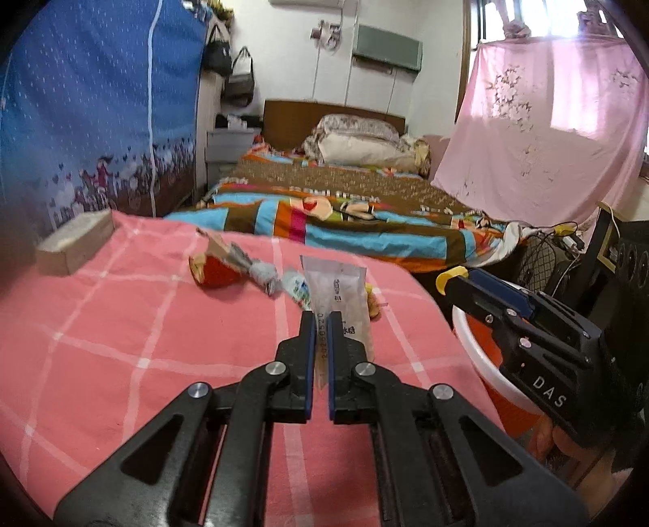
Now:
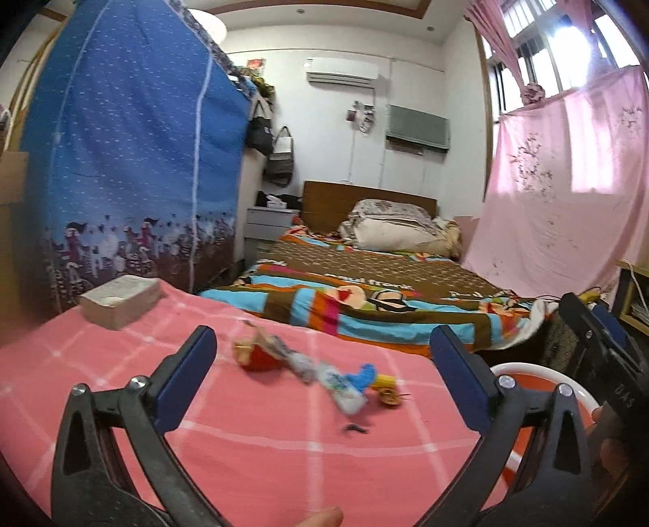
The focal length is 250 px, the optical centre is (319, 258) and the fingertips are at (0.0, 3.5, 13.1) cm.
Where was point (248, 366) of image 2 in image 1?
[206, 283]
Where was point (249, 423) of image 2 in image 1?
[208, 349]
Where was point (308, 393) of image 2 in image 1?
[275, 307]
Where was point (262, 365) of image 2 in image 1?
[220, 280]
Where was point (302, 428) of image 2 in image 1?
[269, 348]
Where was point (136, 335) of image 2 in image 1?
[90, 275]
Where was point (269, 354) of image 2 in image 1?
[228, 266]
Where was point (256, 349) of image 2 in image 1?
[212, 261]
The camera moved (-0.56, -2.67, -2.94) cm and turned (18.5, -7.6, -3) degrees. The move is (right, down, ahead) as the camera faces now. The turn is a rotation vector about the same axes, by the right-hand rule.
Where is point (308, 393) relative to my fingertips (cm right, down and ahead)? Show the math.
Same point in image 1: (275, 307)
Lens distortion: too large to triangulate
Estimated depth ≈ 21.8 cm
Right of the camera ≈ -1.1 cm
Down from the camera ≈ 13.2 cm
Offset = (right, down, depth) - fingertips = (-1.1, 13.2, 21.8) - (0.0, 3.5, 13.1) = (-1.1, 9.7, 8.7) cm
Would the fingertips close on that exact spot? no
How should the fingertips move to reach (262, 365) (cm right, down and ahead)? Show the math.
Same point in image 1: (220, 280)
Lens distortion: small
With the camera's turn undone = (220, 280) rotated by (-18.5, 7.6, 3) degrees = (247, 359)
Shift in x = 247 - 262 = -15 px
Pixels from centre = 247 - 319 = -72 px
Depth = (focal length × move right - pixels from centre × move ahead) / shift = (250 × (-0.56) - (-72) × (-2.94)) / (-15) = (-140 - 211.68) / (-15) = -351.68 / (-15) = 23.4 cm
Right of the camera ≈ -5.9 cm
Down from the camera ≈ 11.0 cm
Offset = (right, down, depth) - fingertips = (-5.9, 11.0, 23.4) - (0.0, 3.5, 13.1) = (-5.9, 7.5, 10.3) cm
Would the fingertips close on that exact spot? no
